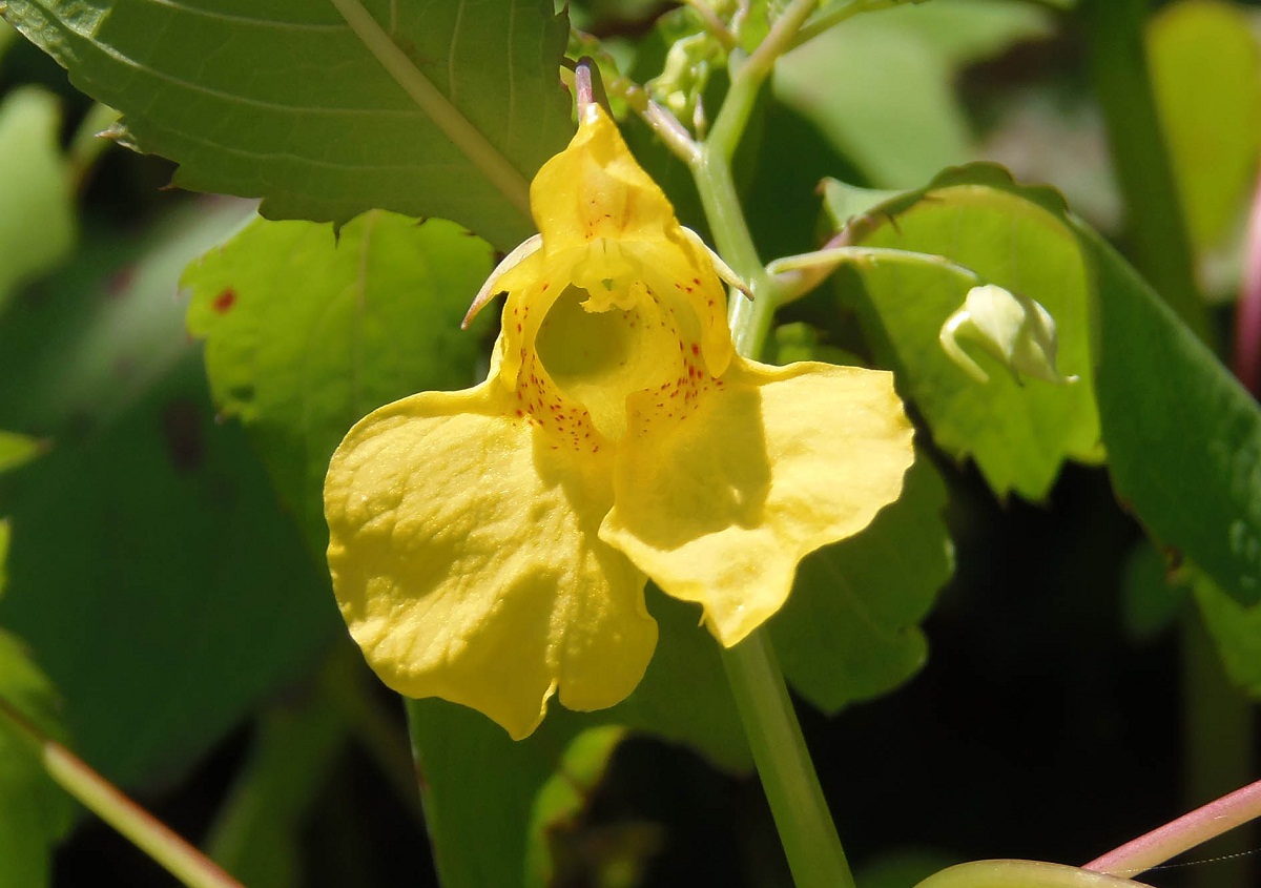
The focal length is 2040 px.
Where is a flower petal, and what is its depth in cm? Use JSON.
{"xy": [483, 561], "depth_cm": 9.7}
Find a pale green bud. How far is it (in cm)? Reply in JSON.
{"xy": [1004, 334], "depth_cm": 9.9}
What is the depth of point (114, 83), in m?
0.106
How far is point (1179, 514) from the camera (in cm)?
11.5
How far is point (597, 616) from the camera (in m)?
0.097
